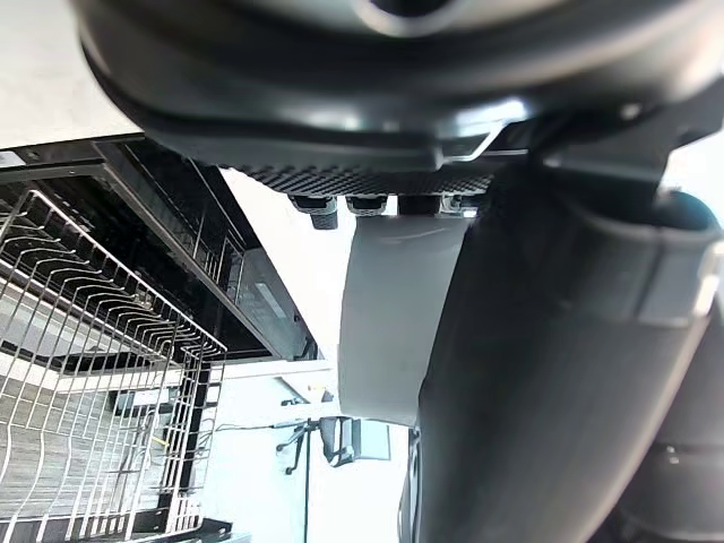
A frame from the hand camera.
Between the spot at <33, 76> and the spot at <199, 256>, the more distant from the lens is the spot at <199, 256>.
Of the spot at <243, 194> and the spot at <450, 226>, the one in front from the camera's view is the spot at <450, 226>.
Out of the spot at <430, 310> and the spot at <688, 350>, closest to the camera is the spot at <688, 350>.
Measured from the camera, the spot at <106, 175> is 297 mm away.
